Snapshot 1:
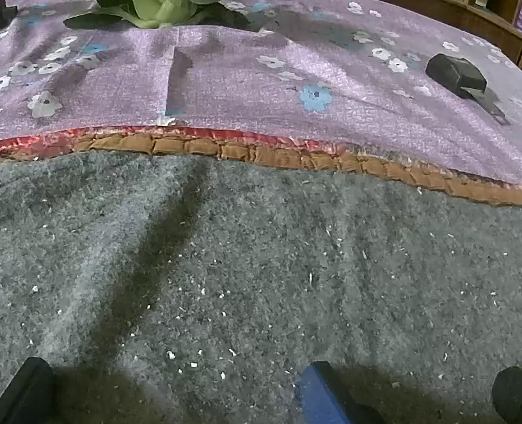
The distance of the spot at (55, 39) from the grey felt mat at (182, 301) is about 31.0 centimeters.
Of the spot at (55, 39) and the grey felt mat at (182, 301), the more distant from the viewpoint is the spot at (55, 39).
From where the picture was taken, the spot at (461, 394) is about 12.1 centimeters away.
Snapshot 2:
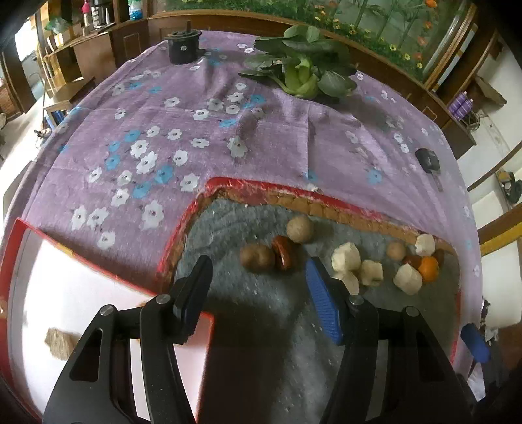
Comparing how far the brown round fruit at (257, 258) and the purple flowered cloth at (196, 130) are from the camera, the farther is the purple flowered cloth.
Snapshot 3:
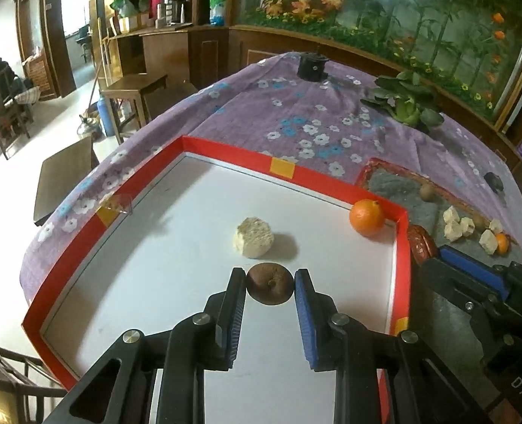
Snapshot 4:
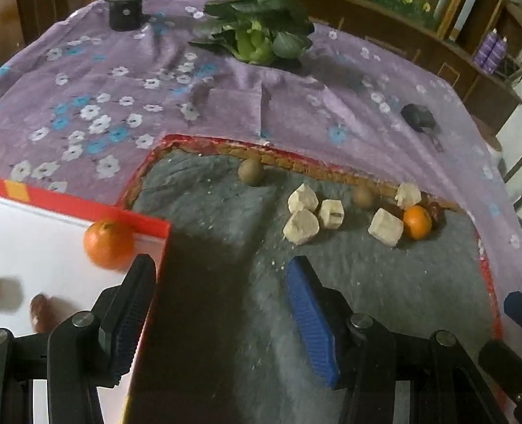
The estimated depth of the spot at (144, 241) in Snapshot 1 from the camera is 14.1 centimeters.
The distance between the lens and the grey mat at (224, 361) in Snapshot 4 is 17.8 centimeters.
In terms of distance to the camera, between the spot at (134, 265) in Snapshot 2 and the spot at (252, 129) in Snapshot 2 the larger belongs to the spot at (252, 129) in Snapshot 2.
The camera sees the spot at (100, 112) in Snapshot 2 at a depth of 20.5 centimeters.
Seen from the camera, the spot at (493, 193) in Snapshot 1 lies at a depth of 20.3 centimeters.
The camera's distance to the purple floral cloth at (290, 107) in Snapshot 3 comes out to 36.5 centimeters.
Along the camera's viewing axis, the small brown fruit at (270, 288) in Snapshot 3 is 11.0 centimeters out.
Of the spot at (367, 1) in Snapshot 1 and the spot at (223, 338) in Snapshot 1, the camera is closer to the spot at (223, 338) in Snapshot 1.
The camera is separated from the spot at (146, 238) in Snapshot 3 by 18.5 centimeters.
